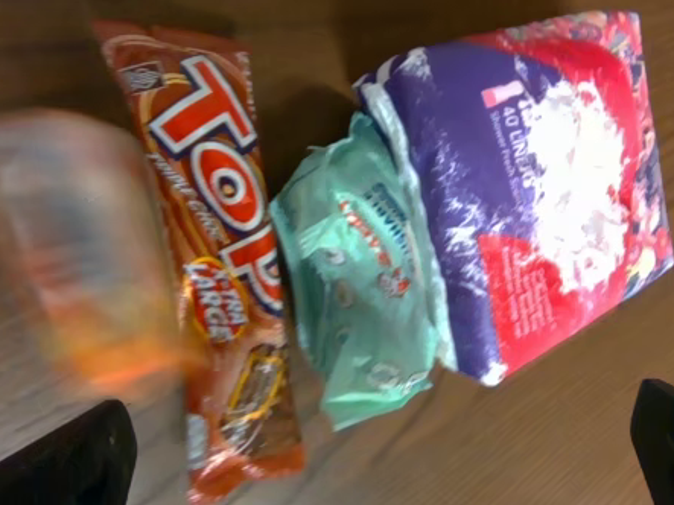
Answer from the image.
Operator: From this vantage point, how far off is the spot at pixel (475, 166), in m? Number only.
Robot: 0.178
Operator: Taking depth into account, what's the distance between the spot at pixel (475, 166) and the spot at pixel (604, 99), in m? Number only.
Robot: 0.073
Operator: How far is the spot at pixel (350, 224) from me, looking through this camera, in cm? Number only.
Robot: 17.5
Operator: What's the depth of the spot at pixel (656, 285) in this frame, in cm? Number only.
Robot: 30.7
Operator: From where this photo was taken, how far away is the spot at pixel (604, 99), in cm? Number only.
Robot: 20.0
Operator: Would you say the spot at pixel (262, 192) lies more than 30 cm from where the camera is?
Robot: no
